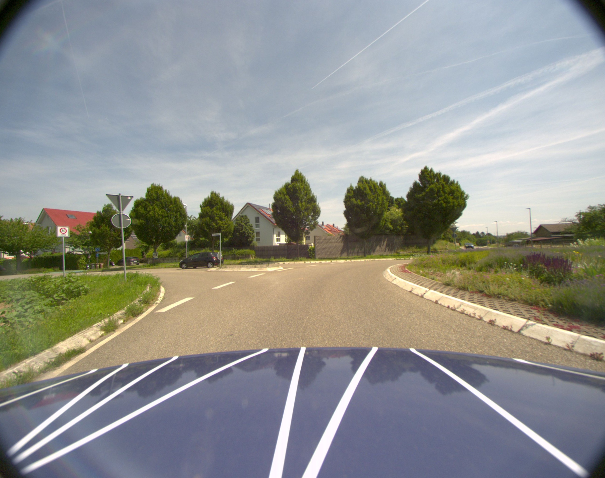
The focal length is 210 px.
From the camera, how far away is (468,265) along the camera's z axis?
854cm

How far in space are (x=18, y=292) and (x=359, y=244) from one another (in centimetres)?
2986

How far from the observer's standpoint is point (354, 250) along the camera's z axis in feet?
95.4

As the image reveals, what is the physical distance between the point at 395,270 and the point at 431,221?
18.3 meters

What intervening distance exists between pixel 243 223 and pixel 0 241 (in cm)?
2996

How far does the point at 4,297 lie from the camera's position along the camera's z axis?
1068cm

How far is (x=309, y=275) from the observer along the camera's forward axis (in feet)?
37.0

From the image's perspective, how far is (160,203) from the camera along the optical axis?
24813mm

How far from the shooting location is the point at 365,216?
22239 mm

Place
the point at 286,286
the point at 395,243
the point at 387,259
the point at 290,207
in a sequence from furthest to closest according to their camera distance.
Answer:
the point at 395,243 > the point at 387,259 > the point at 290,207 > the point at 286,286

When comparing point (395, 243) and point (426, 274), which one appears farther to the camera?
point (395, 243)

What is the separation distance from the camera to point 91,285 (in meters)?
10.9

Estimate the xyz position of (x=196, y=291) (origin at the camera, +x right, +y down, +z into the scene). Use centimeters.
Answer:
(-416, 196, 826)

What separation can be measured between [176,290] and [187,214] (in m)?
21.5

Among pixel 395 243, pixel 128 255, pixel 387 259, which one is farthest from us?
pixel 128 255

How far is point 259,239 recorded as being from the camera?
3999cm

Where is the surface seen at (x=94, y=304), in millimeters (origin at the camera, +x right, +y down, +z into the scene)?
(-6321, 1908, 6414)

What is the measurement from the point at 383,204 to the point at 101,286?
2272 cm

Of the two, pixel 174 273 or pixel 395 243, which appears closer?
pixel 174 273

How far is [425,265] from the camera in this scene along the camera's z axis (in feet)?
33.7

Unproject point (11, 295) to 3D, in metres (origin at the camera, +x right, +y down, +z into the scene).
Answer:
(-14.81, 2.75, 10.76)

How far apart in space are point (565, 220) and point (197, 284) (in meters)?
73.1

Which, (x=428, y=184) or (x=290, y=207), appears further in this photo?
(x=428, y=184)
